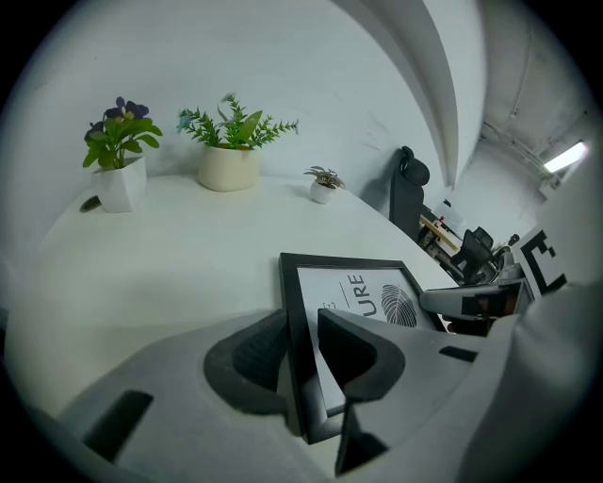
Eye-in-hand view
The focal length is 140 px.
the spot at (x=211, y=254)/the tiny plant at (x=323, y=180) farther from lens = The tiny plant at (x=323, y=180)
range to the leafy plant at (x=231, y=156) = 212 mm
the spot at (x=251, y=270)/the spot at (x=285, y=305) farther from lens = The spot at (x=251, y=270)
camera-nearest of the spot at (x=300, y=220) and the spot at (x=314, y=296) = The spot at (x=314, y=296)
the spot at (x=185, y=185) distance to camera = 223 mm
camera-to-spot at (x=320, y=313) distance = 95 mm
